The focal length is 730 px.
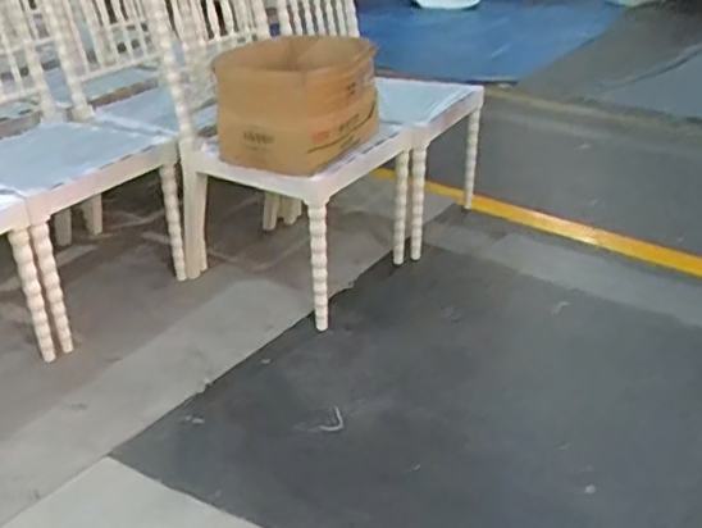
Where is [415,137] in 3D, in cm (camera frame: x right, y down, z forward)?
(17.7, -34.4, 198.6)

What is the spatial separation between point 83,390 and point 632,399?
134.4 cm

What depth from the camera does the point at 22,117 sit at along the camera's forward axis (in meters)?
2.065

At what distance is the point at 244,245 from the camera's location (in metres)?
2.175

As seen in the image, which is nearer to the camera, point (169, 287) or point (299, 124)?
point (299, 124)

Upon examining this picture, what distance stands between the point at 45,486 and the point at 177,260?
0.802m

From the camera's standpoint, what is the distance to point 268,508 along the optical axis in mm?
1419

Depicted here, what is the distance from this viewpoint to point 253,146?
1.695m

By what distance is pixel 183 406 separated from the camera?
164.0 cm

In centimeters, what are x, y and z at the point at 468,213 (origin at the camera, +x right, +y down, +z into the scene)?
(38.7, -16.7, 240.6)

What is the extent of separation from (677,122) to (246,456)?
1396 millimetres

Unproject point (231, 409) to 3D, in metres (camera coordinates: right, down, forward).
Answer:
(-0.270, 0.327, 1.639)

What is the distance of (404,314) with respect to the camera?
206.4 centimetres

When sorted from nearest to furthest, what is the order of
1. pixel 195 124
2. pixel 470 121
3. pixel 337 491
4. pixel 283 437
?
pixel 337 491, pixel 283 437, pixel 195 124, pixel 470 121

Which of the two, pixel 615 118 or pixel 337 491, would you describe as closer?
pixel 337 491

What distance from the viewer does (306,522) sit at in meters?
1.395

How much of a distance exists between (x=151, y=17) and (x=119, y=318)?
995mm

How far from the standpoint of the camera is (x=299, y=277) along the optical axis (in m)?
2.089

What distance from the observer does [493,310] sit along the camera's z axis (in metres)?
2.094

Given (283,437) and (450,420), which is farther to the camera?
(450,420)

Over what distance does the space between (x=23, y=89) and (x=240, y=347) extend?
966 mm

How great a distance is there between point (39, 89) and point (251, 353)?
98.5 centimetres

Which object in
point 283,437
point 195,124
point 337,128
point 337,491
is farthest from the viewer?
point 195,124
